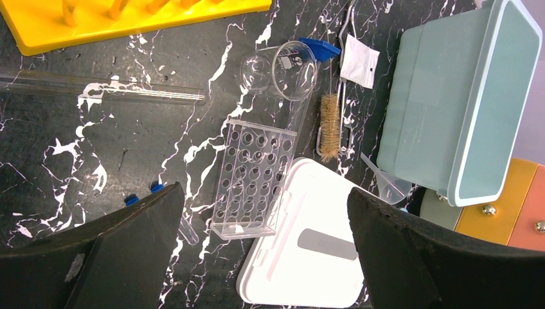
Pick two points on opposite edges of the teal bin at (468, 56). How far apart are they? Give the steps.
Physical size ~ 23.3 cm
Opposite edges: (393, 77), (522, 112)
Size in the image = sqrt((522 - 393)**2 + (112 - 77)**2) = 134 px
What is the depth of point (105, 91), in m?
0.244
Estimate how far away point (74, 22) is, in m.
0.206
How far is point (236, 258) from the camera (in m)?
0.367
